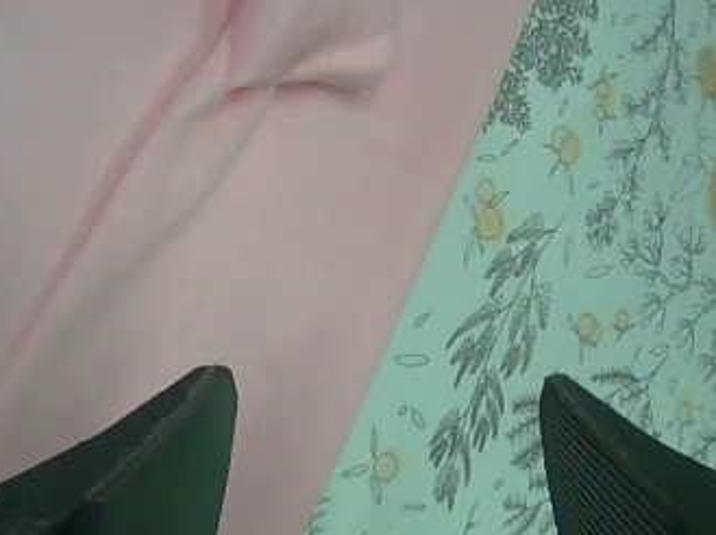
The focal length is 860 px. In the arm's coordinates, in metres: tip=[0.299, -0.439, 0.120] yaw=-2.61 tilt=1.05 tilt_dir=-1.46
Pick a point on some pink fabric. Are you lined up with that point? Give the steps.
Pink fabric: at (107, 59)
Going straight down, the gripper lands at: (171, 361)
Offset right in the image ≈ -0.020 m
Offset up in the image ≈ 0.079 m
Image right, in the arm's axes = (cos(yaw), sin(yaw)) = (cos(-2.61), sin(-2.61)) = (-0.862, -0.507)
Image up, in the arm's axes = (-sin(yaw), cos(yaw)) = (0.507, -0.862)
Move = offset right × image right + offset up × image up = -0.020 × (-0.862, -0.507) + 0.079 × (0.507, -0.862) = (0.057, -0.058) m
Target = tip + move = (0.299, -0.439) + (0.057, -0.058) = (0.356, -0.497) m
Length of the move = √(0.057² + (-0.058)²) = 0.081 m
Lined up (within 0.02 m)? 0.081 ≥ 0.02, so no
